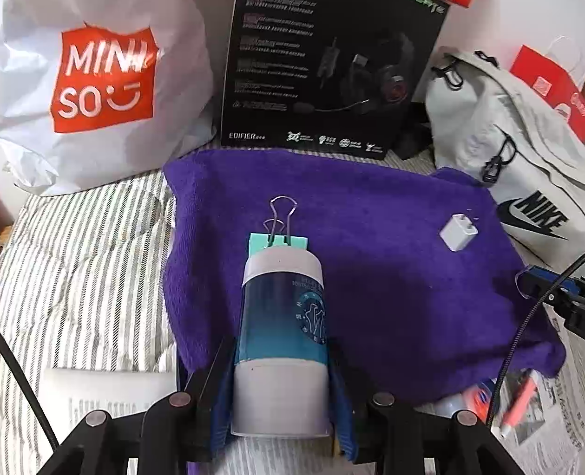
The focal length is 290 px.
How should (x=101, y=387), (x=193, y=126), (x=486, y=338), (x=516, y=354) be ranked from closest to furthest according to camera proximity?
1. (x=101, y=387)
2. (x=516, y=354)
3. (x=486, y=338)
4. (x=193, y=126)

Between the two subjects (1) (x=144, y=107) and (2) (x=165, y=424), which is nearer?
(2) (x=165, y=424)

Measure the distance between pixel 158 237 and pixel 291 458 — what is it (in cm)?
19.0

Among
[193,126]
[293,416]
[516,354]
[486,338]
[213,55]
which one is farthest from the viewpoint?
[193,126]

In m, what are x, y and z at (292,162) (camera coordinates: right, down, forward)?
(0.000, -0.068, 0.252)

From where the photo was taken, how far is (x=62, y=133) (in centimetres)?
16.2

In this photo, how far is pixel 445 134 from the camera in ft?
1.086

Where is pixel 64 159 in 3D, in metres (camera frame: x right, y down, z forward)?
(-0.197, -0.076, 0.185)

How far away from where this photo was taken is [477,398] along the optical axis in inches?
6.02

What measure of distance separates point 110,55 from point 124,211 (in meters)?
0.139

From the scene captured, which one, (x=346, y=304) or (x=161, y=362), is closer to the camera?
(x=161, y=362)

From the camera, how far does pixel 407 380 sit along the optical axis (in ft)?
0.560

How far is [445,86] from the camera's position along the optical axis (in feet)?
0.994

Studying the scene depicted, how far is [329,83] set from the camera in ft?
0.873

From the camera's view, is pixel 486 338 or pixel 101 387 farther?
pixel 486 338

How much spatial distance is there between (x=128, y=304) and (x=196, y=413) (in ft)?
0.451

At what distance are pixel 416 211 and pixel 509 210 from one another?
15.4 cm

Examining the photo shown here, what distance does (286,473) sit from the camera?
123 mm

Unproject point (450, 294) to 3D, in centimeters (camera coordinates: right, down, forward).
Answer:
(14.4, 4.8, 22.9)

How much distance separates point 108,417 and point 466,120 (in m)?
0.406

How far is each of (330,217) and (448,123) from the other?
231 mm

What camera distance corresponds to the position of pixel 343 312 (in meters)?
0.197

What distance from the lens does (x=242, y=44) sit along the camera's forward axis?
21.8 centimetres
